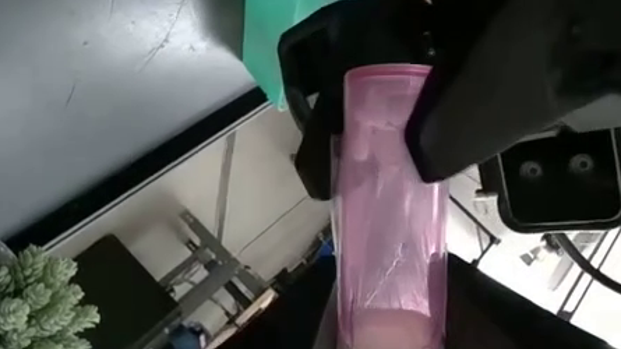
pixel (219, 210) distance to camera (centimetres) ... 353.9
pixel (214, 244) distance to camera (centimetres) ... 305.5
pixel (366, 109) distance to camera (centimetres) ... 9.7
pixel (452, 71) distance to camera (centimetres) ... 8.7
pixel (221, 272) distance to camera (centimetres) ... 286.1
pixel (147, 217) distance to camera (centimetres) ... 268.5
